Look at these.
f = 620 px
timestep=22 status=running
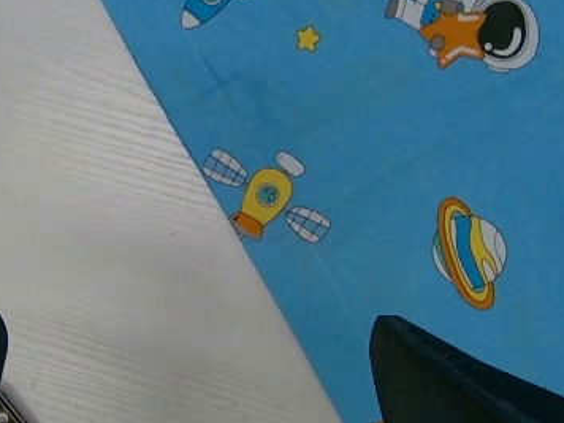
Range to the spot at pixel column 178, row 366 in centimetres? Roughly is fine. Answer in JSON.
{"result_cm": 31}

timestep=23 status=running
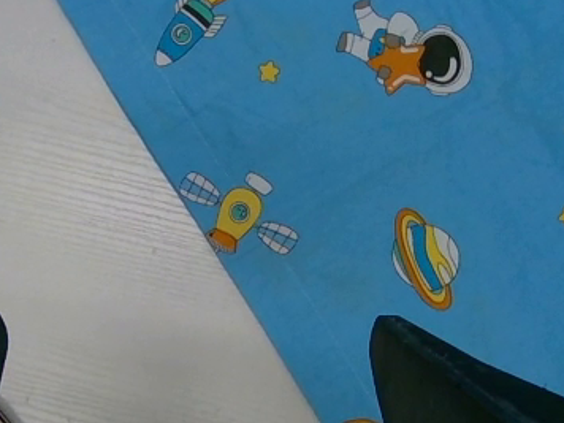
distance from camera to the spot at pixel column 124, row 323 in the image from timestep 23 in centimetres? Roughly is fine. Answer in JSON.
{"result_cm": 32}

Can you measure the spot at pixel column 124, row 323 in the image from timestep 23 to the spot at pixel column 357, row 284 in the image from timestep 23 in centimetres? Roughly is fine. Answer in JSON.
{"result_cm": 13}

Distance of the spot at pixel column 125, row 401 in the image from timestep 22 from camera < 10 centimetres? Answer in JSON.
{"result": false}

